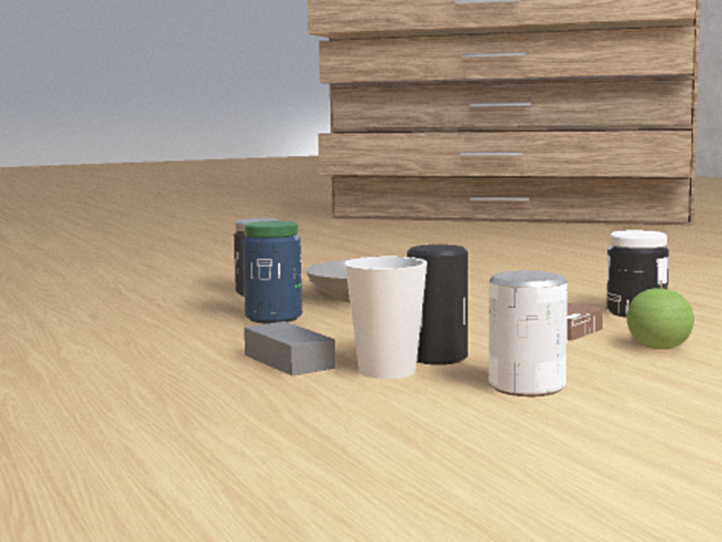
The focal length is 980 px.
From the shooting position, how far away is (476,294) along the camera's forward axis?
144.2cm

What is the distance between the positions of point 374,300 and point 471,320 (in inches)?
12.45

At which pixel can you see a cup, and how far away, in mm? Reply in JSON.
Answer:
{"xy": [386, 313], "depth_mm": 980}

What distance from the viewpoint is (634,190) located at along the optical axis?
224.6 centimetres

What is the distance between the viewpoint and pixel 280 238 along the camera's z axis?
1250mm

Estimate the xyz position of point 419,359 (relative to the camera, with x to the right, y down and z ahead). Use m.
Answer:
(0.063, 0.094, 1.052)

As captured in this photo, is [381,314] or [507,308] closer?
[507,308]

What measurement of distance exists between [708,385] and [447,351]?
0.263 meters

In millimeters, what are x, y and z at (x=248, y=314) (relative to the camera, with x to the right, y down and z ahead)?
(-146, 56, 1274)

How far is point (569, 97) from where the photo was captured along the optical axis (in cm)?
225.6

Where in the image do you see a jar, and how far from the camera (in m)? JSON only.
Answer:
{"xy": [273, 271], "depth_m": 1.249}

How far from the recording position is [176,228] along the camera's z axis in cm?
232.2

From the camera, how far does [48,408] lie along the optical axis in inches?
36.17

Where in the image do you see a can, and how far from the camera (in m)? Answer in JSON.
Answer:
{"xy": [444, 303], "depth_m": 1.035}

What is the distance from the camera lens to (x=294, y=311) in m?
1.271

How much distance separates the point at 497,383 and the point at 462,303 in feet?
0.427

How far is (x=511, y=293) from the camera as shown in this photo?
915mm

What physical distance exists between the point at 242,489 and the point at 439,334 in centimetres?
37.7
